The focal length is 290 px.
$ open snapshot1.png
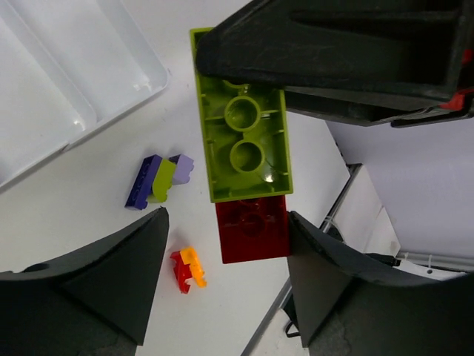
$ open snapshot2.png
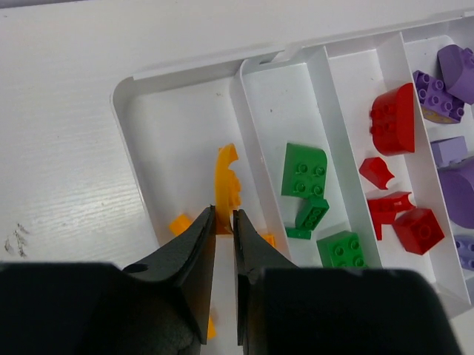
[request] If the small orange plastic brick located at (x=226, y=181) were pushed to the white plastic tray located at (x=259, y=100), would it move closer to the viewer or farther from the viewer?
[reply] Farther
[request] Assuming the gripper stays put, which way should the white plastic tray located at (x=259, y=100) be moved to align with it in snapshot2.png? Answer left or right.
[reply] Left
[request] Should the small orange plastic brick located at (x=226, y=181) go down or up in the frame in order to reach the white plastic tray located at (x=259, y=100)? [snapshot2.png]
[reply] Up
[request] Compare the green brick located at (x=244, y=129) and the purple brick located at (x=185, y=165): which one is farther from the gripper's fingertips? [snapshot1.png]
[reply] The purple brick
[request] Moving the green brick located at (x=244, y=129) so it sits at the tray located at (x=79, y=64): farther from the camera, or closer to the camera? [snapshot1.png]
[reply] Farther
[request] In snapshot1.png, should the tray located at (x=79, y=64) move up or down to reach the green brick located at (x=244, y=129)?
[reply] Down
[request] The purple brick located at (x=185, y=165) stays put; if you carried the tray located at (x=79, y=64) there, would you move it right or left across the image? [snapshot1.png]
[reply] Right
